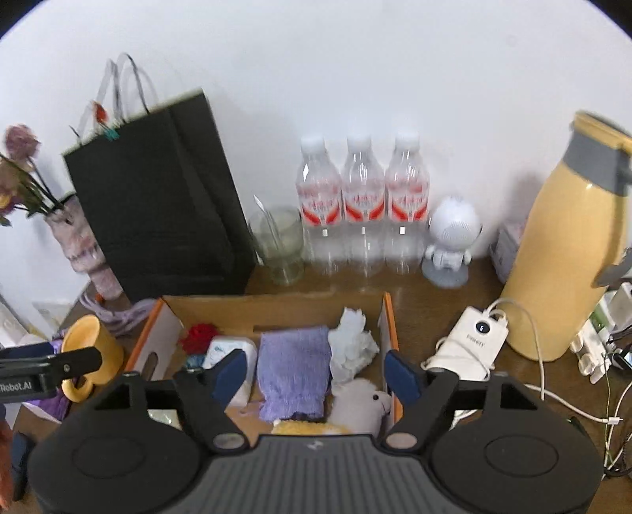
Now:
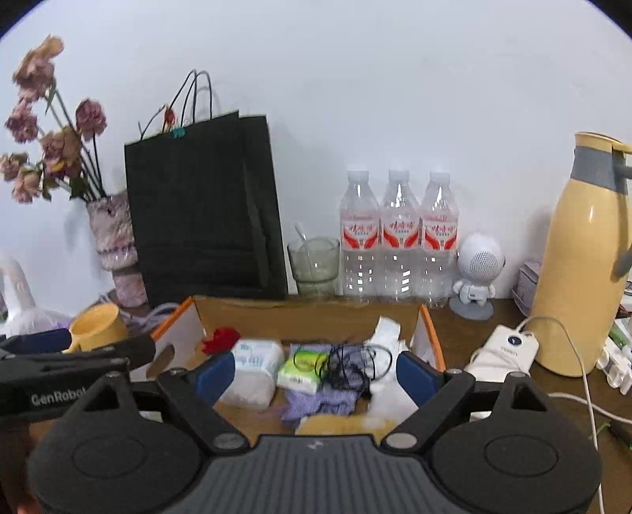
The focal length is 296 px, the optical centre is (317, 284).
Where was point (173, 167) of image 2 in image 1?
[114, 171]
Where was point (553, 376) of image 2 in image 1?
[523, 360]
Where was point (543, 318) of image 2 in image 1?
[515, 305]
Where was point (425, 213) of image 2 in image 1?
[391, 183]
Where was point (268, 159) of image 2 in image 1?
[213, 138]
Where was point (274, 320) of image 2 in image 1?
[243, 311]
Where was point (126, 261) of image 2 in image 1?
[96, 260]
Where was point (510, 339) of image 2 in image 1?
[478, 326]
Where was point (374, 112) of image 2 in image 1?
[327, 71]
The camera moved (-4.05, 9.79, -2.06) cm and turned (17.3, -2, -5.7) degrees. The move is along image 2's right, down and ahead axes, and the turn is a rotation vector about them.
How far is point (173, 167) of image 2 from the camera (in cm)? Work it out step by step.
In image 1: (114, 171)
Lens distortion: too large to triangulate
Depth by eye ≈ 39.2 cm
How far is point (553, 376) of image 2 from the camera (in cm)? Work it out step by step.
In image 1: (523, 360)
Lens distortion: too large to triangulate
Depth by eye ≈ 28.8 cm
